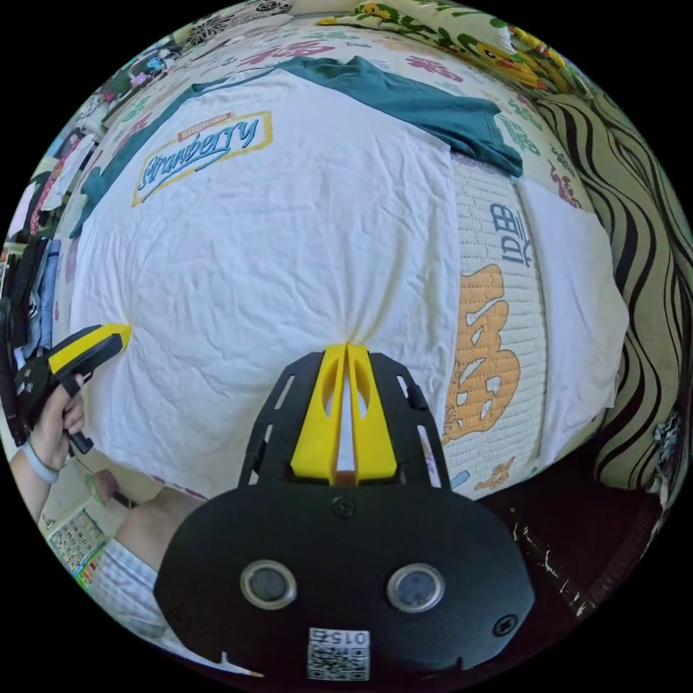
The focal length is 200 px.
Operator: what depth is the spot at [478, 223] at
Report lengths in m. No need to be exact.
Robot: I'd say 0.13 m.
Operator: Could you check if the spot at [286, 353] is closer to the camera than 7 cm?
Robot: no
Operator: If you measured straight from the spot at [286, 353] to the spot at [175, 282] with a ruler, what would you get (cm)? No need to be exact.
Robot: It's about 11 cm.
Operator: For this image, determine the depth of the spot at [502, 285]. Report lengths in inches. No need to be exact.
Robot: Estimated at 5 in.
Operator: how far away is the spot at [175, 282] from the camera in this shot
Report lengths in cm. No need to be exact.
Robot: Depth: 12 cm.
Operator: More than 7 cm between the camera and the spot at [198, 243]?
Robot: yes
